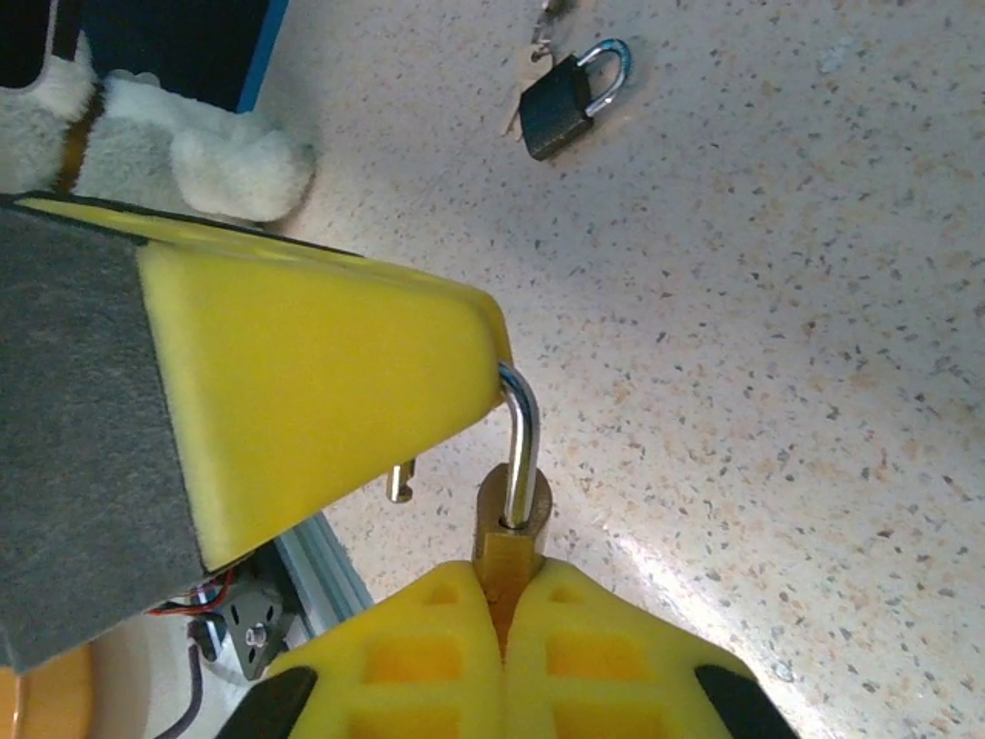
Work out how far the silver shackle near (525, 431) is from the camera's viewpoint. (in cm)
8.5 cm

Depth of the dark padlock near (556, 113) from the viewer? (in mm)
235 mm

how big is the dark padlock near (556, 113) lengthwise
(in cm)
5.0 cm

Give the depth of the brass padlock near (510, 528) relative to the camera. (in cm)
8.8 cm

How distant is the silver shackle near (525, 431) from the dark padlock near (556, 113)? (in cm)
18.8 cm

